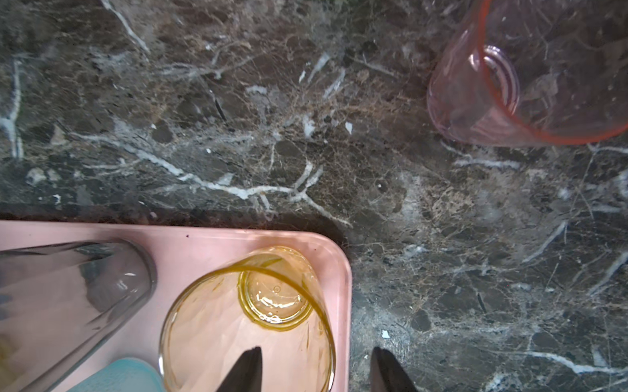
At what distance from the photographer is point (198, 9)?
20.9 centimetres

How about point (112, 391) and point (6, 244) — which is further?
point (6, 244)

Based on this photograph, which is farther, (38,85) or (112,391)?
(38,85)

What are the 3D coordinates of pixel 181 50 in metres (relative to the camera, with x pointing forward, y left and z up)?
(0.211, 0.100, 0.102)

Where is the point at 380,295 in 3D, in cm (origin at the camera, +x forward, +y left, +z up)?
(21.4, -5.3, -7.6)

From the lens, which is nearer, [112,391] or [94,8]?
[112,391]

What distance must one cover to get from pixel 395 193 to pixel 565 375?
0.197 meters

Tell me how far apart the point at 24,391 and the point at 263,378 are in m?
0.126

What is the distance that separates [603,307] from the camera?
20.7 centimetres

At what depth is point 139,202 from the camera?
0.716 ft

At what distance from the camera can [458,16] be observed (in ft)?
0.660

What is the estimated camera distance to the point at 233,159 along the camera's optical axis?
0.213m

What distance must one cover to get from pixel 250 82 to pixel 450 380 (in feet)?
0.902

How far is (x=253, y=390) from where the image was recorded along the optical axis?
0.087 metres

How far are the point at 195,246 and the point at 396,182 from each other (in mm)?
165

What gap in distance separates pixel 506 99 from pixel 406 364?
0.678 feet

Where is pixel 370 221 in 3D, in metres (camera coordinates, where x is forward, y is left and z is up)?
(0.211, -0.044, -0.020)

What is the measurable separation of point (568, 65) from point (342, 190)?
0.598 ft

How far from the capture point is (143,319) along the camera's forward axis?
220 mm

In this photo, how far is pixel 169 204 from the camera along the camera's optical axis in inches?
8.55

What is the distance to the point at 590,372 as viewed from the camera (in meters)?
0.210
